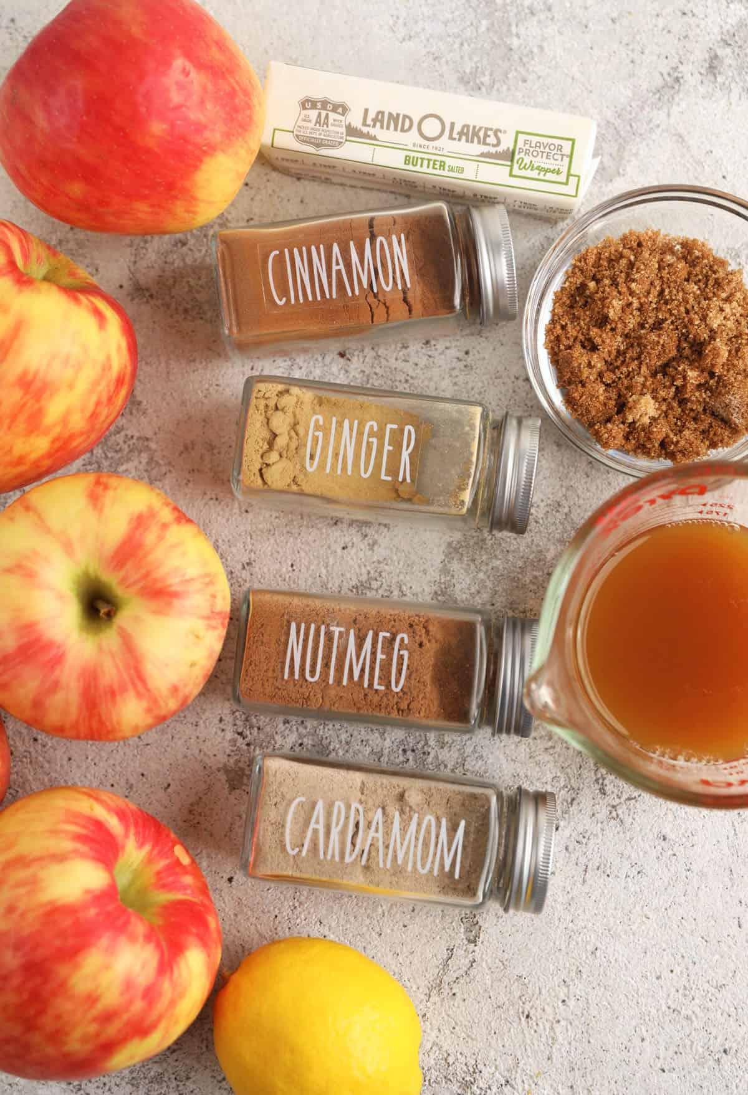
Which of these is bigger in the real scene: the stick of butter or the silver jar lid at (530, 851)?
the stick of butter
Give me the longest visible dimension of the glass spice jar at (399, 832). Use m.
roughly 0.107 m
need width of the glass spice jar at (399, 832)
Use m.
roughly 0.044 m
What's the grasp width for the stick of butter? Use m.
roughly 0.037 m
